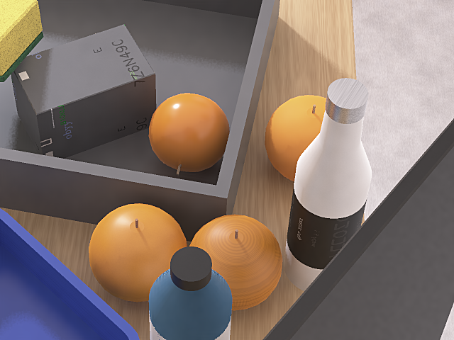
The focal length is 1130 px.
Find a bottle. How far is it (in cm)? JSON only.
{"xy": [190, 299], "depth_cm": 81.8}
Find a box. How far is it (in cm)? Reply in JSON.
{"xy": [85, 93], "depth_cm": 101.6}
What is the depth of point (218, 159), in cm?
103.1
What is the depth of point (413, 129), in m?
2.259
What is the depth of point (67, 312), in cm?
96.3
